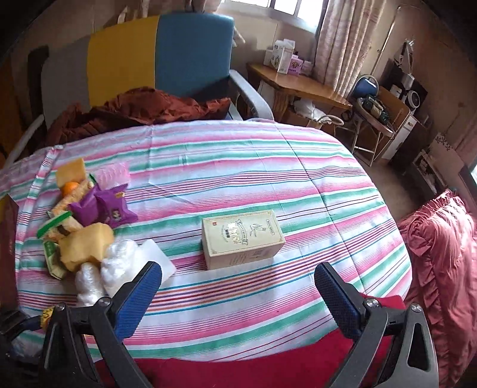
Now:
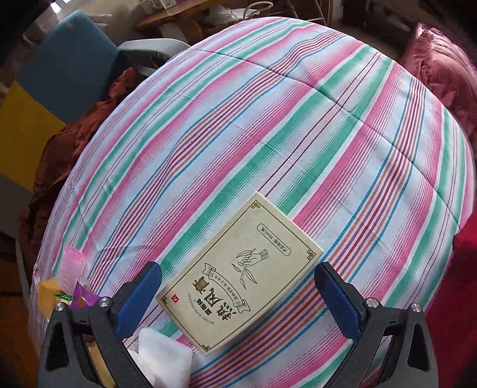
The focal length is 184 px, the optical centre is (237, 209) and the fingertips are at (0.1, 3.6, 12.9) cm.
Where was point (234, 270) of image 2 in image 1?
[249, 227]
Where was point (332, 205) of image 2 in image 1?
[294, 245]
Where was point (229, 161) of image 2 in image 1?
[259, 199]
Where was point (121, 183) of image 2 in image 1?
[194, 164]
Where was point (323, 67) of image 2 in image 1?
[333, 187]
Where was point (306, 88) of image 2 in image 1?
[316, 192]
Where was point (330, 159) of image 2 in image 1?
[305, 227]
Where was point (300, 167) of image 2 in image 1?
[289, 222]
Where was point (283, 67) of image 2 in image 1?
[313, 174]
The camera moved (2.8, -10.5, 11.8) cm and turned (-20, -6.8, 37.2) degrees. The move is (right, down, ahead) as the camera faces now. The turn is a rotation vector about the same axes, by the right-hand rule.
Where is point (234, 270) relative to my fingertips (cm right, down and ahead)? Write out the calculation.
In image 1: (249, 227)
Lens distortion: small
With the camera's turn undone = (249, 227) rotated by (20, 6.8, -37.2) degrees = (259, 147)
Shift in y = 147 − 270 = -123 px
Pixels from centre = 147 − 209 = -62 px
Depth = (focal length × move down − pixels from centre × move ahead) / shift = (184 × (-10.5) − (-62) × 11.8) / (-123) = (-1932 − (-731.6)) / (-123) = -1200.4 / (-123) = 9.8 cm
Right of the camera ≈ -0.2 cm
Down from the camera ≈ 3.4 cm
From the fingertips = (right, down, depth) − fingertips = (-0.2, 3.4, 9.8) − (0.1, 3.6, 12.9) = (-0.3, -0.2, -3.1) cm
Would closing now pinch that exact spot? maybe
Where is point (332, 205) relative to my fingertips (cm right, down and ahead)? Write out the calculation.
In image 1: (294, 245)
Lens distortion: small
With the camera's turn undone = (294, 245) rotated by (20, 6.8, -37.2) degrees = (310, 132)
Shift in y = 132 − 205 = -73 px
Pixels from centre = 132 − 209 = -77 px
Depth = (focal length × move down − pixels from centre × move ahead) / shift = (184 × (-10.5) − (-77) × 11.8) / (-73) = (-1932 − (-908.6)) / (-73) = -1023.4 / (-73) = 14.0 cm
Right of the camera ≈ 8.0 cm
Down from the camera ≈ -0.3 cm
From the fingertips = (right, down, depth) − fingertips = (8.0, -0.3, 14.0) − (0.1, 3.6, 12.9) = (7.9, -3.9, 1.1) cm
Would closing now pinch that exact spot? no
